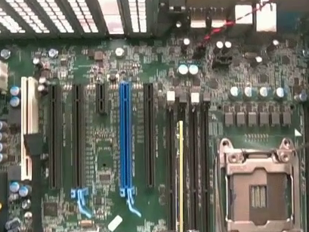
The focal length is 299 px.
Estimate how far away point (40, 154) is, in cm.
24.4
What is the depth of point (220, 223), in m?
0.262
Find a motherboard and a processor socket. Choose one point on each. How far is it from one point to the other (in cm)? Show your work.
Motherboard: at (104, 156), depth ≈ 26.3 cm
Processor socket: at (259, 193), depth ≈ 26.4 cm
Difference across the image ≈ 14.1 cm
Depth difference = 26.4 - 26.3 = 0.1 cm
Distance = sqrt(difference across the image^2 + depth difference^2) = sqrt(14.1^2 + 0.1^2) = 14.1 cm
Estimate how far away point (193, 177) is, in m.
0.262
